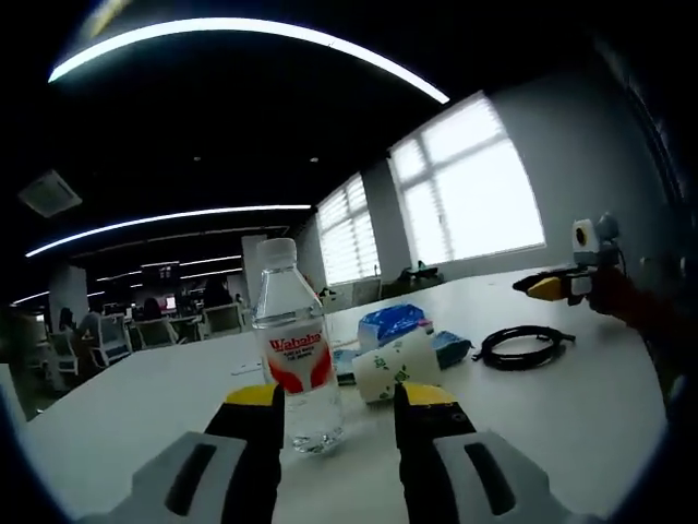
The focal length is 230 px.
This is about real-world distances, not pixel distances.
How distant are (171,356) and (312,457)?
25.97 inches

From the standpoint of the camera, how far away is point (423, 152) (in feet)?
8.621

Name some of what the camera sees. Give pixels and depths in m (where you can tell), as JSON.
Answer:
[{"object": "red label", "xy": [292, 349], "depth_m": 0.151}, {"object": "white table", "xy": [567, 409]}, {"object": "blue plastic packet", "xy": [395, 322], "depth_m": 0.469}, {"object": "coiled black cable", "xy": [524, 345]}, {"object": "white paper cup", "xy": [398, 366], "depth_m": 0.225}]

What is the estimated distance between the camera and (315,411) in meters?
0.159

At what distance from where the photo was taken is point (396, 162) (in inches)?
120.29

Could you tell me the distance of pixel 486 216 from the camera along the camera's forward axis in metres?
2.123

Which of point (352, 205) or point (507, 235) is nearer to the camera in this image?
point (507, 235)

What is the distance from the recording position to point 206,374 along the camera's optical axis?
0.382m

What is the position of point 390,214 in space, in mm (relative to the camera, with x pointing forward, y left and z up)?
(3248, -623, 872)

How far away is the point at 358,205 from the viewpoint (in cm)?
393.6

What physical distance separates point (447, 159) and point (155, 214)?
4.577 meters

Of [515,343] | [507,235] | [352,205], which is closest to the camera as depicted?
[515,343]

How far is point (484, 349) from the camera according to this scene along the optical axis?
283mm

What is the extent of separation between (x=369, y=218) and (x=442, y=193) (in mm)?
1445

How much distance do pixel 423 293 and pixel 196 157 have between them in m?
3.116

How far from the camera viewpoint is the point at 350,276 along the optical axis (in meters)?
4.401

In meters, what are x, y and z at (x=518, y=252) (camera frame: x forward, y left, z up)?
(1.864, -1.728, 0.219)

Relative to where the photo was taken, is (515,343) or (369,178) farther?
(369,178)
